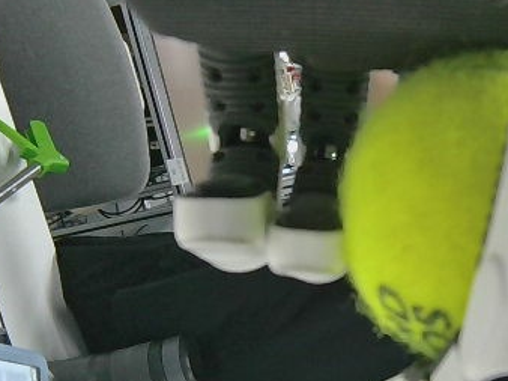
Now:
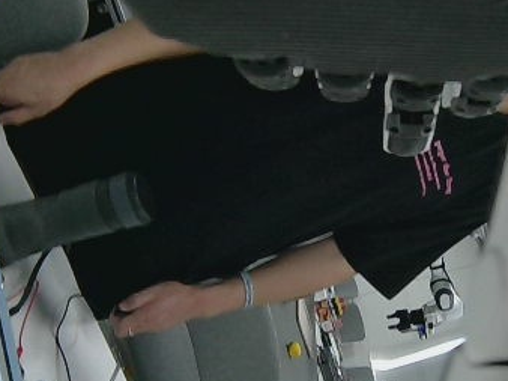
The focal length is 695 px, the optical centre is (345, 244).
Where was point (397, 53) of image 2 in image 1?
on the gripper
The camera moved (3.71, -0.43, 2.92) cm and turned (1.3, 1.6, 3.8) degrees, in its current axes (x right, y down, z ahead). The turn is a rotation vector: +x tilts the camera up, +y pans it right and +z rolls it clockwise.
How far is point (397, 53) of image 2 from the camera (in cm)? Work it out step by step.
Match in image 1: it moves with the camera, so can't triangulate
Depth ≈ 9.7 cm
